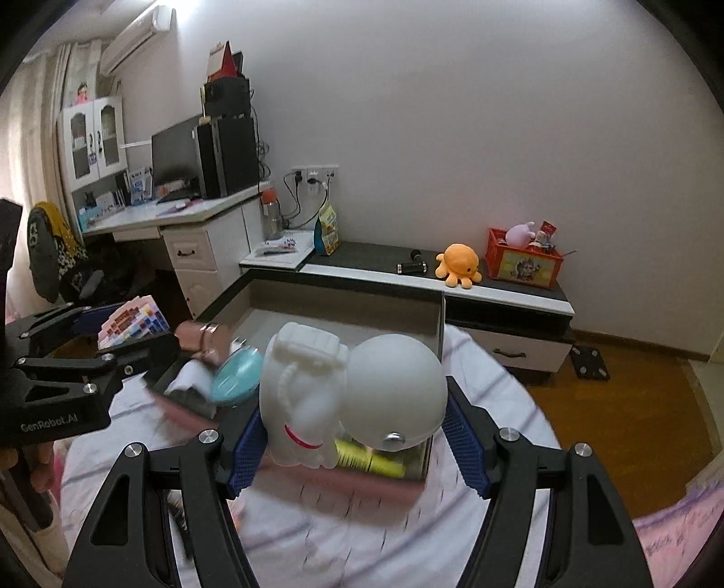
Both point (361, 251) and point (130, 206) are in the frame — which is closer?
point (361, 251)

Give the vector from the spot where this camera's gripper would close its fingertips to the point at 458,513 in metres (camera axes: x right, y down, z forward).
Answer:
(0.080, 0.125, 0.038)

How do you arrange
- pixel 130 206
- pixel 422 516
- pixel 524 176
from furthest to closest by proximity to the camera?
pixel 130 206, pixel 524 176, pixel 422 516

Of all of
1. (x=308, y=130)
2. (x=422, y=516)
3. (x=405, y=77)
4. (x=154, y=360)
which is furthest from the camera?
(x=308, y=130)

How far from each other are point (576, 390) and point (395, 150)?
4.663 feet

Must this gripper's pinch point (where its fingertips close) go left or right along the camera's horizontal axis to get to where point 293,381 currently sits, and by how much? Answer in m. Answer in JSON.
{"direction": "left", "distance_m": 0.021}

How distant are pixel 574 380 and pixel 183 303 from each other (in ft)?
8.001

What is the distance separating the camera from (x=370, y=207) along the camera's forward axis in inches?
49.71

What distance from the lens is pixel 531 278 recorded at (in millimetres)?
1012

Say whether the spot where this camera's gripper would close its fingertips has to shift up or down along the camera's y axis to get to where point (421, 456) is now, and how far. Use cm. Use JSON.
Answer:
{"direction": "down", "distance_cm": 7.4}

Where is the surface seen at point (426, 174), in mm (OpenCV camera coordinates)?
(314, -598, 1105)

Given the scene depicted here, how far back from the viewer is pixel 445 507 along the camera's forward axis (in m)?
0.173

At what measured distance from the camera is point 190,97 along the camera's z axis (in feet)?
3.551

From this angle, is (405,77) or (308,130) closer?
(405,77)

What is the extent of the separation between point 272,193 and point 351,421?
1347 millimetres

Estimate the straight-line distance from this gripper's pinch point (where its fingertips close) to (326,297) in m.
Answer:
0.252

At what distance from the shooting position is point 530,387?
1067mm

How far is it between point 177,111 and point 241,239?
3.647 ft

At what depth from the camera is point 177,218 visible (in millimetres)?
920

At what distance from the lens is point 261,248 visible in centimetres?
117.2

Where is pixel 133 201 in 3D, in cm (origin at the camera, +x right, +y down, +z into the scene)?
(-171.5, -83.9, 151.4)

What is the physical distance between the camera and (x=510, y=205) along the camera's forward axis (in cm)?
106.3

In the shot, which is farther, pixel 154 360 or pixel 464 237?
pixel 464 237

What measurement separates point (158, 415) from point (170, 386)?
0.225ft

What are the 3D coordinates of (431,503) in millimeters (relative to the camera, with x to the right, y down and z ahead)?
(60, 155, 178)

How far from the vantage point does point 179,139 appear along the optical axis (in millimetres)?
1093

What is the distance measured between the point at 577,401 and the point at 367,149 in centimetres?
152.4
